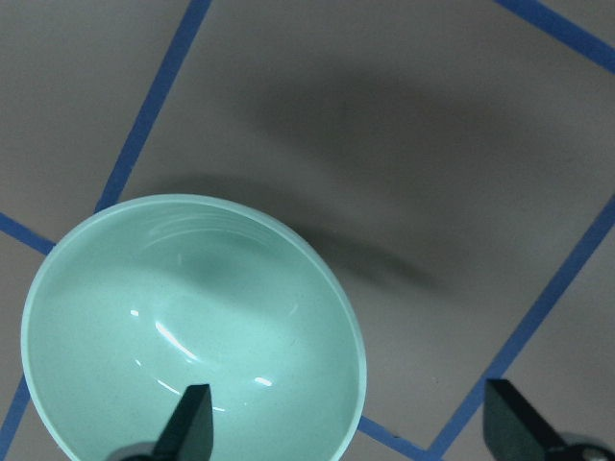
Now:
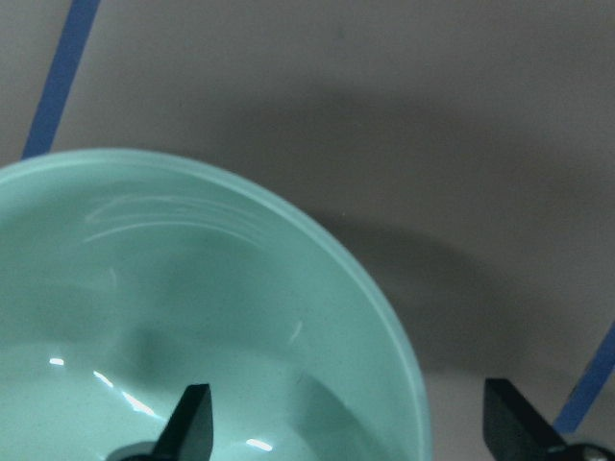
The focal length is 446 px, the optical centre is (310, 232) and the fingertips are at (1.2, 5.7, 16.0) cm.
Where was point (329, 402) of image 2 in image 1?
[312, 359]
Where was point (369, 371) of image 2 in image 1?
[334, 345]
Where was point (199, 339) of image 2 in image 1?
[225, 308]
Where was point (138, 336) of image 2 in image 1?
[184, 302]
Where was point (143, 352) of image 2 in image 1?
[186, 313]
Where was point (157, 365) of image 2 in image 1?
[195, 322]
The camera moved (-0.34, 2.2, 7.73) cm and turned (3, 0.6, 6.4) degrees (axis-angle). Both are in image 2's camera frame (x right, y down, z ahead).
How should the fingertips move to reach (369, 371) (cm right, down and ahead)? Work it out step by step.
In image 1: (334, 345)
Lens distortion: small
Without the rotation = (334, 345) rotated by (-3, -0.6, -6.4) degrees = (344, 367)
Shift in x = 344 − 369 = -25 px
Pixels from centre = 344 − 310 = 34 px
Depth = (focal length × move right − pixels from centre × move ahead) ÷ shift = (446 × (-0.34) − 34 × 7.73) ÷ (-25) = (-151.64 − 262.82) ÷ (-25) = -414.46 ÷ (-25) = 16.6 cm
Right of the camera = (x − centre x) × depth ÷ focal length = (369 − 310) × 16.6 ÷ 446 = 2.2 cm
Down from the camera = (y − centre y) × depth ÷ focal length = (371 − 232) × 16.6 ÷ 446 = 5.2 cm
Offset = (right, down, depth) − fingertips = (2.2, 5.2, 16.6) − (1.2, 5.7, 16.0) = (1.0, -0.5, 0.6) cm
Between the fingers? maybe
